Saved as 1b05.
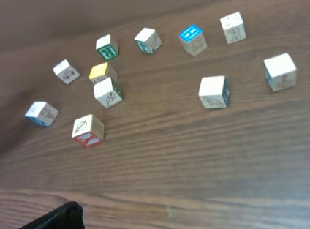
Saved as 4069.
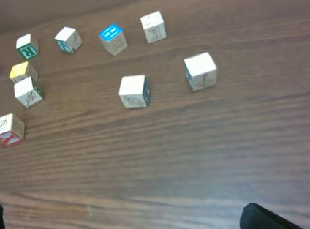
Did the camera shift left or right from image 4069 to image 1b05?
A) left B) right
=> A) left
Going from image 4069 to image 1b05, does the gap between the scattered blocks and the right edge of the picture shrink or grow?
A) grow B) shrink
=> B) shrink
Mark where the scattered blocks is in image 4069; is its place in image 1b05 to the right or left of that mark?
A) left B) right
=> B) right
